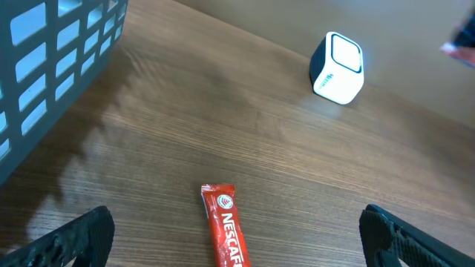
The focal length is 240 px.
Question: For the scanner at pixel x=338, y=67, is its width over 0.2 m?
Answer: No

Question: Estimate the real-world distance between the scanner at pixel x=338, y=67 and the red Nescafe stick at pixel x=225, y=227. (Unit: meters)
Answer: 0.368

